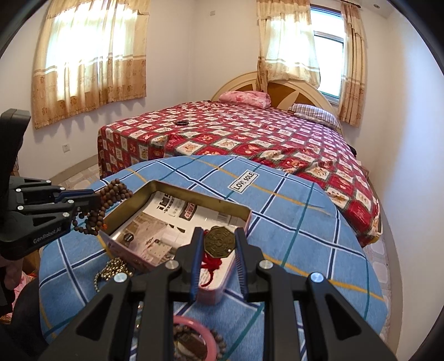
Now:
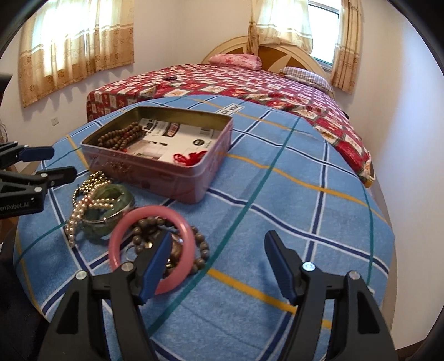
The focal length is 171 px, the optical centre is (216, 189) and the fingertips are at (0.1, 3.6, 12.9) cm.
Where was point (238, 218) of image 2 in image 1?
[252, 321]
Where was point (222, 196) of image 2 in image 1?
[237, 298]
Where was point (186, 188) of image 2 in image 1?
[206, 297]
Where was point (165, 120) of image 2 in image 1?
[182, 198]
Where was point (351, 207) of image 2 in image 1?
[351, 295]
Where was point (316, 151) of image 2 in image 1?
[327, 231]
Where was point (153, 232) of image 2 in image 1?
[180, 335]
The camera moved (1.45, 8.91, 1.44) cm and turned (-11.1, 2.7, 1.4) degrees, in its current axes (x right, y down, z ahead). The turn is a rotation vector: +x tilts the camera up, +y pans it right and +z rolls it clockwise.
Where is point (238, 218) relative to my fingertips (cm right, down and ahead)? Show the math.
Same point in image 1: (252, 321)
Lens distortion: too large to triangulate
Depth by eye ~ 16.2 cm
Right of the camera = (x - centre x) * depth / focal length = (238 - 216) * 16.2 / 171 = 2.1 cm
Down from the camera = (y - centre y) * depth / focal length = (218 - 189) * 16.2 / 171 = 2.7 cm
Offset = (right, down, depth) - fingertips = (2.1, 2.7, 16.2) - (0.1, 3.6, 12.9) = (2.0, -0.9, 3.3) cm
Between the fingers? no
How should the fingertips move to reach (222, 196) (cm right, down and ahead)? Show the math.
Same point in image 1: (237, 298)
Lens distortion: too large to triangulate
Depth by eye ~ 18.7 cm
Right of the camera = (x - centre x) * depth / focal length = (222 - 216) * 18.7 / 171 = 0.7 cm
Down from the camera = (y - centre y) * depth / focal length = (196 - 189) * 18.7 / 171 = 0.8 cm
Offset = (right, down, depth) - fingertips = (0.7, 0.8, 18.7) - (0.1, 3.6, 12.9) = (0.6, -2.8, 5.8) cm
Between the fingers? no
